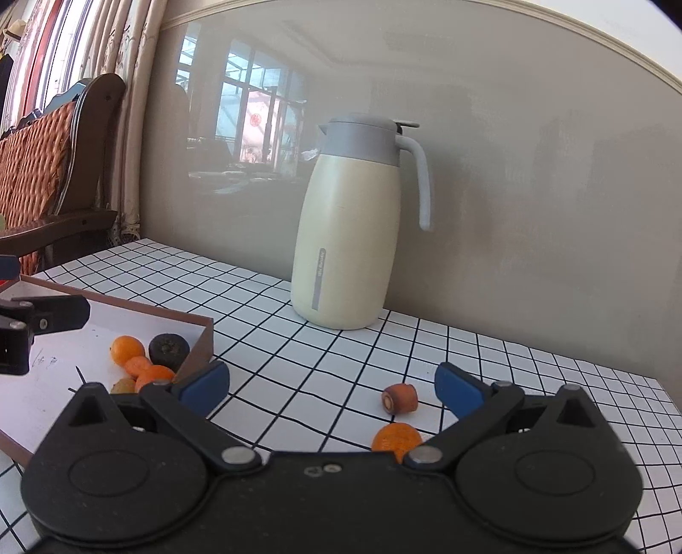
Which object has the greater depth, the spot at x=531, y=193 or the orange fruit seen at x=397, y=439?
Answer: spot at x=531, y=193
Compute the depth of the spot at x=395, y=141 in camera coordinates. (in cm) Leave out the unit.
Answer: 34.7
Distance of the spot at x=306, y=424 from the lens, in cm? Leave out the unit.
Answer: 25.8
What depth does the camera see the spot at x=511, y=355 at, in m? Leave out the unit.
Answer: 0.408
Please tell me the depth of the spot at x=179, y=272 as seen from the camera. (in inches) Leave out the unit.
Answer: 19.9
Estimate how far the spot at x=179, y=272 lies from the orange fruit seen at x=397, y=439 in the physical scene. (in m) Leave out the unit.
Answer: 0.449
